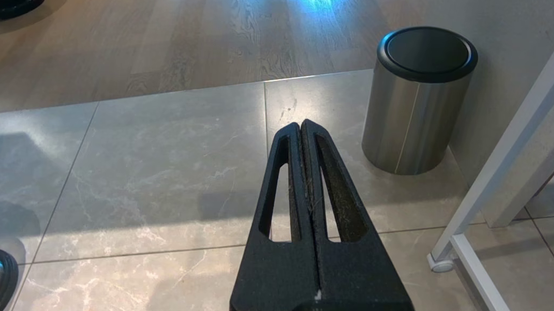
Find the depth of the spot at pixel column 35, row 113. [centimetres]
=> Estimated at 113.5 cm.
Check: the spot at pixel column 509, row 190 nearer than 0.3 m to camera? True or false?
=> False
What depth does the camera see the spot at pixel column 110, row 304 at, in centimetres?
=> 72.3 cm from the camera.
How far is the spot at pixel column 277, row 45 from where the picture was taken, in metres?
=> Roughly 1.264 m.
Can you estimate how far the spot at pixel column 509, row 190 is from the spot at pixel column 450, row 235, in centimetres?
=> Best guess: 19.0 cm.
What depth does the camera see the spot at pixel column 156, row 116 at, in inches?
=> Roughly 42.3 in.
